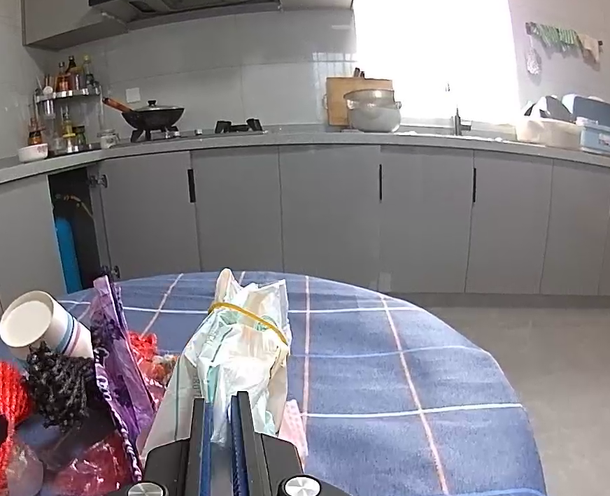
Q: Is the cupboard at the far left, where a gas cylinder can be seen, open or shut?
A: The cupboard is open.
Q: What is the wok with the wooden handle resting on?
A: The wok is resting on a burner of the gas stove.
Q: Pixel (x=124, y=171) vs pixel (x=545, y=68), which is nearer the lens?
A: pixel (x=124, y=171)
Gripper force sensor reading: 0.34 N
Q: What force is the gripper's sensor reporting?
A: 0.34 N
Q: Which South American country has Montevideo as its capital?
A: Uruguay
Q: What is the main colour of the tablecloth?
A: Blue
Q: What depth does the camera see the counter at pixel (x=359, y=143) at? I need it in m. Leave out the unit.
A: 1.79
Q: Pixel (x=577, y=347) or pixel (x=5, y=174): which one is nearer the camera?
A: pixel (x=5, y=174)
